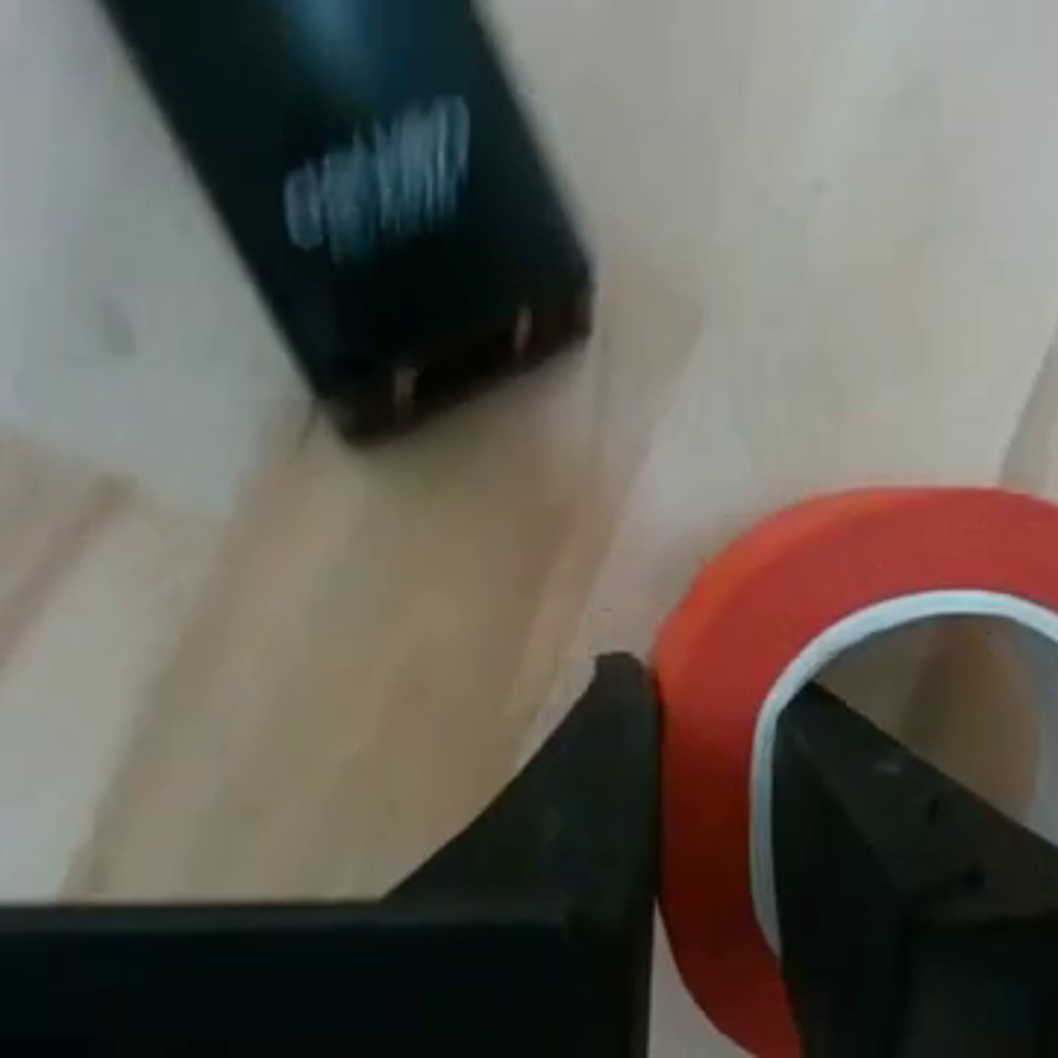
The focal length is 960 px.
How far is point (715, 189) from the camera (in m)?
0.138
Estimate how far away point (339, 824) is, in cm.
13.1
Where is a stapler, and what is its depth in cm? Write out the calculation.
Location: (354, 183)
Endpoints: (227, 228), (514, 85)
Apparent span = √((514 − 227)² + (228 − 85)²) = 321 px
True span ≈ 3.3 cm
Depth = focal length × true span / apparent span = 960 × 3.3 / 321 = 9.9 cm
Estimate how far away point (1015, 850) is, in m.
0.064
